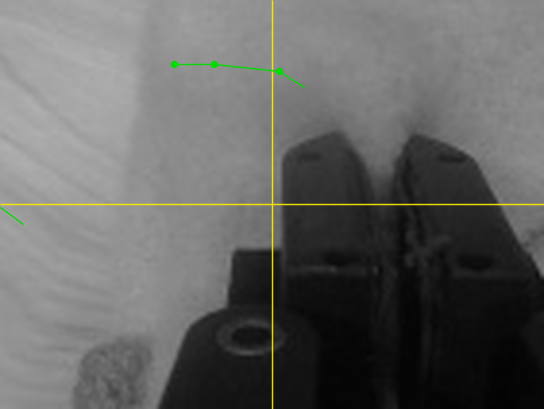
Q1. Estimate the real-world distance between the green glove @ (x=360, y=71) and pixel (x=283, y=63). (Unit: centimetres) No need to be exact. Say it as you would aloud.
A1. One centimetre

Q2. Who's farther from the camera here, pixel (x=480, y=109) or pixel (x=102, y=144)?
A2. Pixel (x=102, y=144)

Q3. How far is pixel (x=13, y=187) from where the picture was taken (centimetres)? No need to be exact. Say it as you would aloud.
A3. Sixteen centimetres

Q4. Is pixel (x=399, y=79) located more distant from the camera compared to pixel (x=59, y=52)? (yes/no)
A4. No

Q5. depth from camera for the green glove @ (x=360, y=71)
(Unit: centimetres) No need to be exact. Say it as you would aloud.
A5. Nine centimetres

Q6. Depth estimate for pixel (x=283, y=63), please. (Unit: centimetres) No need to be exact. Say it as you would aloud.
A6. Ten centimetres

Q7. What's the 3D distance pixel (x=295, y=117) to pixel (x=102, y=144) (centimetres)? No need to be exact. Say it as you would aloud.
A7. Eight centimetres

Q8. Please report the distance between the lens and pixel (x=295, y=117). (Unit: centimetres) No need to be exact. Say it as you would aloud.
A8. Nine centimetres

